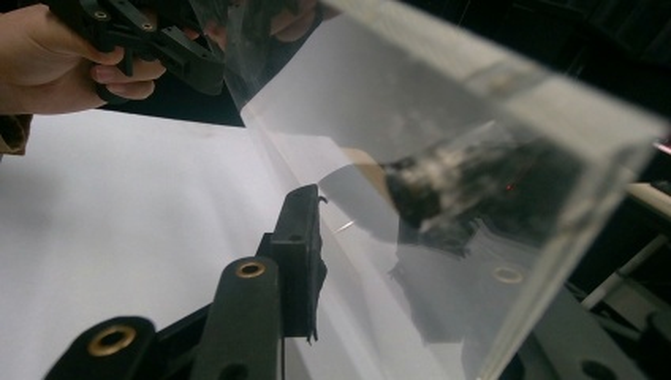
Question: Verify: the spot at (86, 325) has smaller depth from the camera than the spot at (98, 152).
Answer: Yes

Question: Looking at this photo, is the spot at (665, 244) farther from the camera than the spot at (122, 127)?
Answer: Yes

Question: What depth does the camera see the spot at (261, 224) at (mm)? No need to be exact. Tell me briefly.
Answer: I'd estimate 424 millimetres.

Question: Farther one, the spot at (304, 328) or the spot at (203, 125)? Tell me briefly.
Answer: The spot at (203, 125) is deeper.

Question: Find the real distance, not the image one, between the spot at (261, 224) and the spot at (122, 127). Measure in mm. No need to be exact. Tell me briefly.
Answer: 258 millimetres or so.

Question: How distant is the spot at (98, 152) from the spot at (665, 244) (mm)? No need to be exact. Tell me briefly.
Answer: ~1729 millimetres

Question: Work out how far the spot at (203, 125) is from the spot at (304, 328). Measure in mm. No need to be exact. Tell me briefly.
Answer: Roughly 558 millimetres in a straight line.

